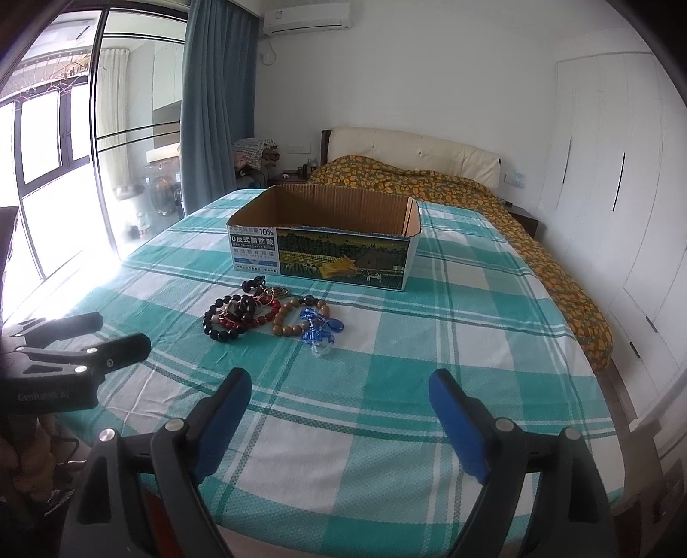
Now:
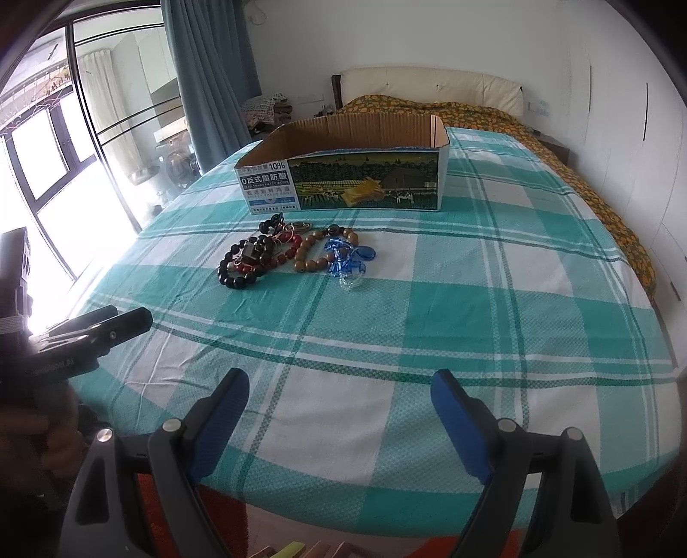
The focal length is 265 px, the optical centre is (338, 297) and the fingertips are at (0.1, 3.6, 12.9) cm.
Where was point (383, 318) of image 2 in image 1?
[346, 383]
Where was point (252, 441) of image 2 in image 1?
[231, 474]
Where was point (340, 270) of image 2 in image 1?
[312, 339]
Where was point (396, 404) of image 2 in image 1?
[353, 453]
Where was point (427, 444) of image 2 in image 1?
[378, 484]
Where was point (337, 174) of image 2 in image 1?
[318, 249]
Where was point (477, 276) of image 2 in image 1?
[429, 352]
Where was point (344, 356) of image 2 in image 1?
[312, 412]
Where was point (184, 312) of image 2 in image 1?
[168, 352]
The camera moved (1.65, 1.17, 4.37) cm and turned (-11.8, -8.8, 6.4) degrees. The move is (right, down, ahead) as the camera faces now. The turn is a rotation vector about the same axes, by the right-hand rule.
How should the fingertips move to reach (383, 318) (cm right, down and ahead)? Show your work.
In image 1: (346, 383)
Lens distortion: small
With the camera's turn undone = (346, 383) rotated by (11.8, 8.8, -6.4) degrees = (392, 323)
Parallax in x = 392 - 383 = 9 px, too small to triangulate
Depth ≈ 21.3 cm
Right of the camera = (x - centre x) * depth / focal length = (383 - 338) * 21.3 / 265 = 3.6 cm
Down from the camera = (y - centre y) * depth / focal length = (318 - 297) * 21.3 / 265 = 1.7 cm
From the fingertips = (right, down, depth) - fingertips = (3.6, 1.7, 21.3) - (0.1, 3.6, 12.9) = (3.5, -1.9, 8.4) cm
Would the fingertips close on that exact spot? no
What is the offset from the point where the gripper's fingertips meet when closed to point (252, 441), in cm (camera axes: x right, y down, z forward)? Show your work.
In image 1: (231, 474)
Lens distortion: too large to triangulate
Depth ≈ 15.7 cm
Right of the camera ≈ -6.0 cm
Down from the camera ≈ 10.0 cm
From the fingertips = (right, down, depth) - fingertips = (-6.0, 10.0, 15.7) - (0.1, 3.6, 12.9) = (-6.1, 6.4, 2.8) cm
Would the fingertips close on that exact spot? no
